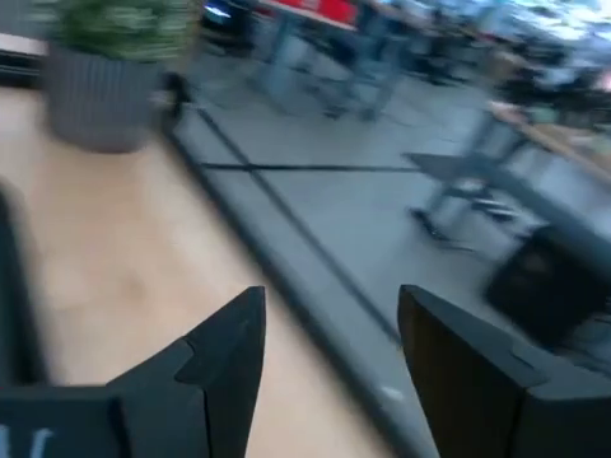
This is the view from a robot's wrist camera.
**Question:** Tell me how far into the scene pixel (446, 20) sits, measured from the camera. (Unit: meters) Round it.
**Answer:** 4.3 meters.

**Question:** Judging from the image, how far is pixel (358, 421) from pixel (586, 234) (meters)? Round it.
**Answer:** 2.6 meters.

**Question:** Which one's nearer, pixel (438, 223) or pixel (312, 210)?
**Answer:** Pixel (312, 210).

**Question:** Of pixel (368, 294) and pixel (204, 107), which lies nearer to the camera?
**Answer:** Pixel (368, 294).

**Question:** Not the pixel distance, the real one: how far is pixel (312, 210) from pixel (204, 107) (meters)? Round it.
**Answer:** 1.2 meters.

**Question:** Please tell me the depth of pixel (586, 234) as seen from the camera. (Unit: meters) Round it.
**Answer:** 2.4 meters.

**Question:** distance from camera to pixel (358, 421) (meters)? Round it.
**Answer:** 0.3 meters.

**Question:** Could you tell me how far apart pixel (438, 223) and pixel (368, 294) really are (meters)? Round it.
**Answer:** 1.1 meters.

